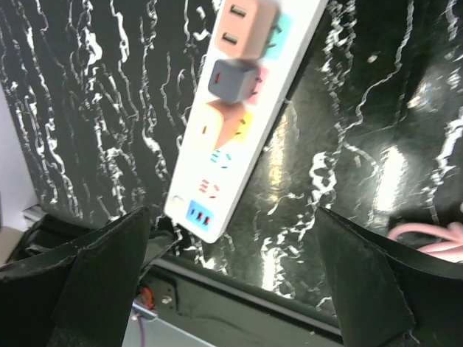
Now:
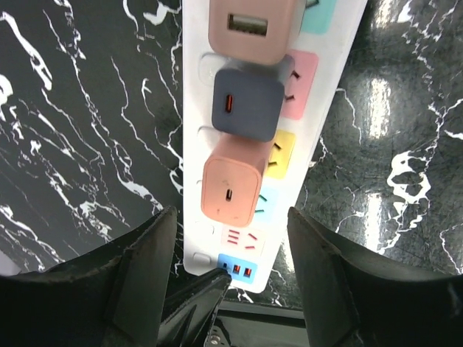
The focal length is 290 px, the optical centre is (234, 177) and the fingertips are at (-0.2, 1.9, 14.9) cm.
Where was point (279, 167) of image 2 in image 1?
[241, 135]
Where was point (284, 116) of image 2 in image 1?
[249, 102]
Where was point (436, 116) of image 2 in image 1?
[340, 131]
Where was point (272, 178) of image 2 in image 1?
[236, 142]
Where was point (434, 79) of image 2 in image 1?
[340, 107]
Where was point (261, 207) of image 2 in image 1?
[226, 164]
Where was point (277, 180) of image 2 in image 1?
[238, 145]
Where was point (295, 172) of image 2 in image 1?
[250, 142]
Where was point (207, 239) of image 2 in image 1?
[186, 185]
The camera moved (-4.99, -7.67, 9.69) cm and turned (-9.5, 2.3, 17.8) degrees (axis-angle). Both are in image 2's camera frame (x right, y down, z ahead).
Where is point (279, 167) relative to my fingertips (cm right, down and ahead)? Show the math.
Same point in image 1: (241, 135)
Lens distortion: small
With the camera's turn undone = (241, 135) rotated by (9.5, -2.3, -17.8) degrees = (208, 87)
Shift in y = 87 − 167 = -80 px
Pixels from centre = 87 − 177 = -90 px
Depth = (focal length × move down − pixels from centre × move ahead) ÷ shift = (290 × (-7.67) − (-90) × 9.69) ÷ (-80) = (-2224.3 − (-872.1)) ÷ (-80) = -1352.2 ÷ (-80) = 16.9 cm
Right of the camera = (x − centre x) × depth ÷ focal length = (279 − 234) × 16.9 ÷ 290 = 2.6 cm
Down from the camera = (y − centre y) × depth ÷ focal length = (167 − 177) × 16.9 ÷ 290 = -0.6 cm
Offset = (right, down, depth) − fingertips = (2.6, -0.6, 16.9) − (-0.2, 1.9, 14.9) = (2.8, -2.5, 2.0) cm
Would the fingertips close on that exact spot? no
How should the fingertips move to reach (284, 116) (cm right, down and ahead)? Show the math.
Same point in image 1: (249, 102)
Lens distortion: small
With the camera's turn undone = (249, 102) rotated by (9.5, -2.3, -17.8) degrees = (205, 49)
Shift in x = 205 − 284 = -79 px
Pixels from centre = 205 − 234 = -29 px
Depth = (focal length × move right − pixels from centre × move ahead) ÷ shift = (290 × (-4.99) − (-29) × 9.69) ÷ (-79) = (-1447.1 − (-281.01)) ÷ (-79) = -1166.09 ÷ (-79) = 14.8 cm
Right of the camera = (x − centre x) × depth ÷ focal length = (284 − 234) × 14.8 ÷ 290 = 2.6 cm
Down from the camera = (y − centre y) × depth ÷ focal length = (116 − 177) × 14.8 ÷ 290 = -3.1 cm
Offset = (right, down, depth) − fingertips = (2.6, -3.1, 14.8) − (-0.2, 1.9, 14.9) = (2.8, -5.0, -0.1) cm
Would the fingertips close on that exact spot? no
